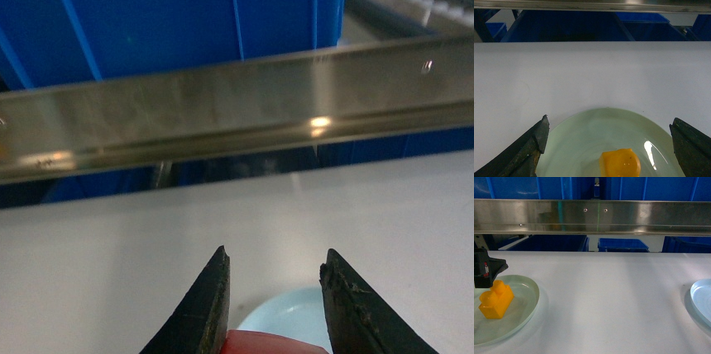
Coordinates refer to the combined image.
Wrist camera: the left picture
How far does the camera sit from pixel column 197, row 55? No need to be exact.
30 cm
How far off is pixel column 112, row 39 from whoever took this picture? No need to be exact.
29 cm
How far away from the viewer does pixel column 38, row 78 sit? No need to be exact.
31 cm
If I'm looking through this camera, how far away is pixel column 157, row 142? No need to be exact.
35 cm
